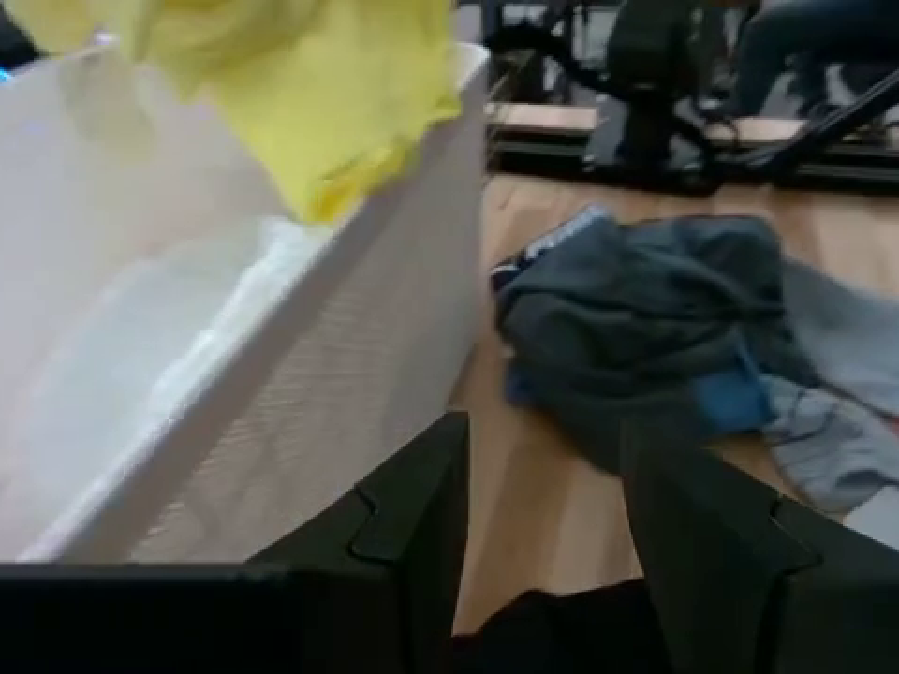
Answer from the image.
Looking from the yellow cloth at x=323, y=73 in the image, is the black cloth at x=643, y=309 up or down? Answer in JSON.
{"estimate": "down"}
To place the grey cloth at x=840, y=452 at the yellow cloth at x=323, y=73, which direction across the image would it travel, left or right? Answer in JSON.
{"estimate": "left"}
How should the gripper move laterally to line up with the black cloth at x=643, y=309: to the right or to the left? Answer in JSON.
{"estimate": "right"}
Relative to where the yellow cloth at x=323, y=73 is, is the black cloth at x=643, y=309 farther from the lens or closer to it? Answer in JSON.
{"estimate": "farther"}
Imagine the robot picked up the yellow cloth at x=323, y=73 and placed it at the grey cloth at x=840, y=452. Would it have moved the object closer to the camera or farther from the camera? Answer in JSON.
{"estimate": "farther"}
Image-space vertical direction of the black cloth at x=643, y=309 relative to the grey cloth at x=840, y=452: up or down? Answer in JSON.
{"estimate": "up"}
